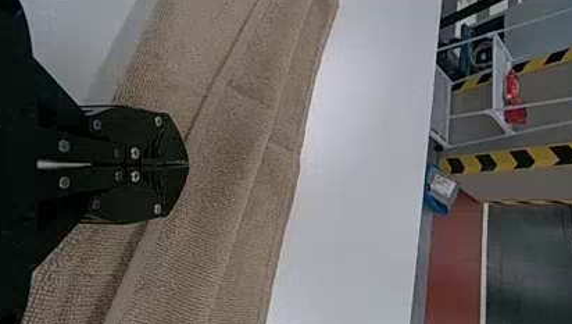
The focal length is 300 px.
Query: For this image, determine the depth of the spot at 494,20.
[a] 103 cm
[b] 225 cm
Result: [b] 225 cm
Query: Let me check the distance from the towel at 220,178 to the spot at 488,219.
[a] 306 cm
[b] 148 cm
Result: [a] 306 cm
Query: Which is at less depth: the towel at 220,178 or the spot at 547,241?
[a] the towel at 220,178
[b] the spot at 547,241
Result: [a] the towel at 220,178
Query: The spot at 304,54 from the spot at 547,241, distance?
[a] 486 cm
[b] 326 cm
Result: [a] 486 cm
